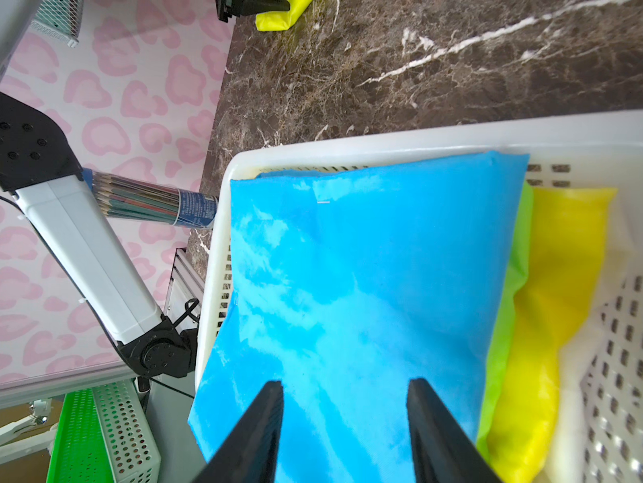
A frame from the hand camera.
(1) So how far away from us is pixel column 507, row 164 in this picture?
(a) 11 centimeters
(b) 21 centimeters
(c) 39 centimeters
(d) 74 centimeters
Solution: a
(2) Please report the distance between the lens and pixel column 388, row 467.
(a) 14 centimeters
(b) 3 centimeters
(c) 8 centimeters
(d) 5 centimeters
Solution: a
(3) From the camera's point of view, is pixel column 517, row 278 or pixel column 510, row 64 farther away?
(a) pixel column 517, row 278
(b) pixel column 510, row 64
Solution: b
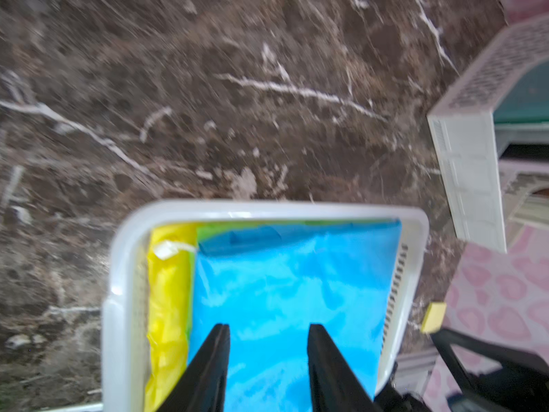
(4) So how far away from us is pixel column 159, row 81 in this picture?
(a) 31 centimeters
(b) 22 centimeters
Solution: b
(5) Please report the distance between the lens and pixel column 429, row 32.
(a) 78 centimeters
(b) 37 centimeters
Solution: b
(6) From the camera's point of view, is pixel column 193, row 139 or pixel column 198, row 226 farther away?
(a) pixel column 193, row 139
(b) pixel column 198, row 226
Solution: a
